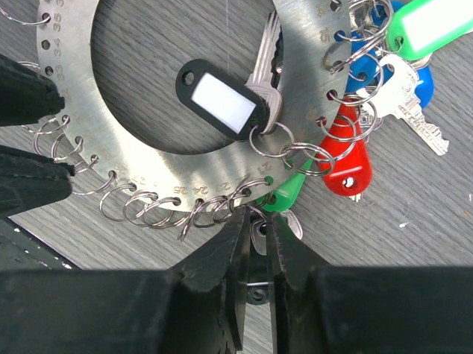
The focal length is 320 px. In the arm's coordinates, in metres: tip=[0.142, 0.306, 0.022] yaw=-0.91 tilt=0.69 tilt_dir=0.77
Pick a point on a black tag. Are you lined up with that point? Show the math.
Black tag: at (221, 100)
Spot straight below the gripper: (257, 216)
Offset right in the image ≈ -0.014 m
Offset up in the image ≈ 0.053 m
Image right, in the arm's axes = (cos(yaw), sin(yaw)) = (cos(-0.91), sin(-0.91)) = (0.614, -0.790)
Image up, in the arm's axes = (-sin(yaw), cos(yaw)) = (0.790, 0.614)
Move = offset right × image right + offset up × image up = -0.014 × (0.614, -0.790) + 0.053 × (0.790, 0.614) = (0.033, 0.044) m
Target = tip + move = (0.142, 0.306) + (0.033, 0.044) = (0.175, 0.350) m
Length of the move = √(0.033² + 0.044²) = 0.055 m
Lined up (within 0.02 m)? 0.055 ≥ 0.02, so no
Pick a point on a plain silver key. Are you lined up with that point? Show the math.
Plain silver key: at (259, 82)
Spot straight below the gripper: (257, 216)
Offset right in the image ≈ 0.001 m
Offset up in the image ≈ 0.060 m
Image right, in the arm's axes = (cos(yaw), sin(yaw)) = (cos(-0.91), sin(-0.91)) = (0.614, -0.790)
Image up, in the arm's axes = (-sin(yaw), cos(yaw)) = (0.790, 0.614)
Move = offset right × image right + offset up × image up = 0.001 × (0.614, -0.790) + 0.060 × (0.790, 0.614) = (0.048, 0.036) m
Target = tip + move = (0.142, 0.306) + (0.048, 0.036) = (0.190, 0.342) m
Length of the move = √(0.048² + 0.036²) = 0.060 m
Lined up (within 0.02 m)? 0.060 ≥ 0.02, so no
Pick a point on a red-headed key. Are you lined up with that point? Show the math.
Red-headed key: at (347, 180)
Spot straight below the gripper: (257, 216)
Offset right in the image ≈ 0.041 m
Offset up in the image ≈ 0.017 m
Image right, in the arm's axes = (cos(yaw), sin(yaw)) = (cos(-0.91), sin(-0.91)) = (0.614, -0.790)
Image up, in the arm's axes = (-sin(yaw), cos(yaw)) = (0.790, 0.614)
Move = offset right × image right + offset up × image up = 0.041 × (0.614, -0.790) + 0.017 × (0.790, 0.614) = (0.039, -0.022) m
Target = tip + move = (0.142, 0.306) + (0.039, -0.022) = (0.181, 0.284) m
Length of the move = √(0.039² + (-0.022)²) = 0.045 m
Lined up (within 0.02 m)? 0.045 ≥ 0.02, so no
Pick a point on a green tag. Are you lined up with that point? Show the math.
Green tag: at (435, 19)
Spot straight below the gripper: (257, 216)
Offset right in the image ≈ 0.071 m
Offset up in the image ≈ 0.084 m
Image right, in the arm's axes = (cos(yaw), sin(yaw)) = (cos(-0.91), sin(-0.91)) = (0.614, -0.790)
Image up, in the arm's axes = (-sin(yaw), cos(yaw)) = (0.790, 0.614)
Move = offset right × image right + offset up × image up = 0.071 × (0.614, -0.790) + 0.084 × (0.790, 0.614) = (0.110, -0.005) m
Target = tip + move = (0.142, 0.306) + (0.110, -0.005) = (0.252, 0.301) m
Length of the move = √(0.110² + (-0.005)²) = 0.110 m
Lined up (within 0.02 m)? 0.110 ≥ 0.02, so no
